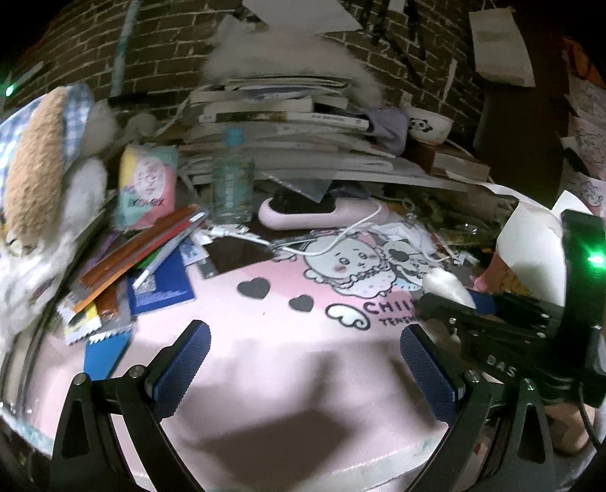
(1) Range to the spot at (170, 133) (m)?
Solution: 0.280 metres
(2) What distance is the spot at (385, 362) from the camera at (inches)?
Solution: 6.2 inches
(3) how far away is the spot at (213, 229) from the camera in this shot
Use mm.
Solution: 242 millimetres
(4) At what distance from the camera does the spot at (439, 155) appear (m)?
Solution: 0.315 metres
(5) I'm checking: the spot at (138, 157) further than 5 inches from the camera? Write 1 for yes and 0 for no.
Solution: 1
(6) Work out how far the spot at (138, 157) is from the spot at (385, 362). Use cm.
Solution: 29.6 centimetres
